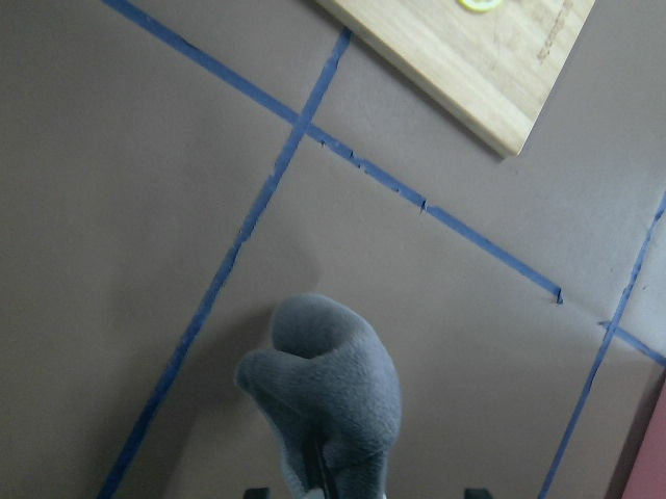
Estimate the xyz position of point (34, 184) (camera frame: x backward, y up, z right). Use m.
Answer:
(-0.318, 0.045, -0.196)

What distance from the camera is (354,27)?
384 mm

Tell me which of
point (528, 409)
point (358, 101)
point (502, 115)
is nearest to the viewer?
point (358, 101)

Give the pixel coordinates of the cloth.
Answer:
[328,389]

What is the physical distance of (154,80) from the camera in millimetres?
339

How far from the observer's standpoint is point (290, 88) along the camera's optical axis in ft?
1.230

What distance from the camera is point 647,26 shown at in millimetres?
512

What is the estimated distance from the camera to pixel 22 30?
0.309 metres

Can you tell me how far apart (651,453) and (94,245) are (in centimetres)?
59.1

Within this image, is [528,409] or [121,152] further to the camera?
[528,409]

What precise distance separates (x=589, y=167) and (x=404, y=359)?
0.908 ft

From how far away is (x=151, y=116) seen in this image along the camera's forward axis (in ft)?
1.116

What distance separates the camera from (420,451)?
44.1 cm

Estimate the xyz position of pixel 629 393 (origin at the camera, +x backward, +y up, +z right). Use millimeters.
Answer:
(-537, -157, 329)

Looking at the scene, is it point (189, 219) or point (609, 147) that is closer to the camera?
point (189, 219)

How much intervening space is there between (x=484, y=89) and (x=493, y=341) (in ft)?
0.762

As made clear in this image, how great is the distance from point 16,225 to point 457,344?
0.363 m

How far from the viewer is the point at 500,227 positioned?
45.7cm
